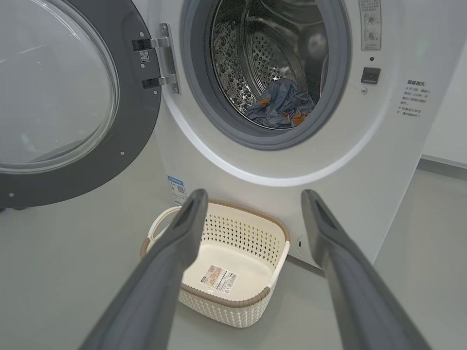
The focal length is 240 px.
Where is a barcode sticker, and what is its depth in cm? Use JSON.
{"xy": [220, 278], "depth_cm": 57.1}
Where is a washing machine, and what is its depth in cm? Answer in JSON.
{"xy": [68, 76], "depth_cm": 37.6}
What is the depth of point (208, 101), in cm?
51.0
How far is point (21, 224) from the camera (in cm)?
74.2
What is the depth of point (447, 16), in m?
0.24
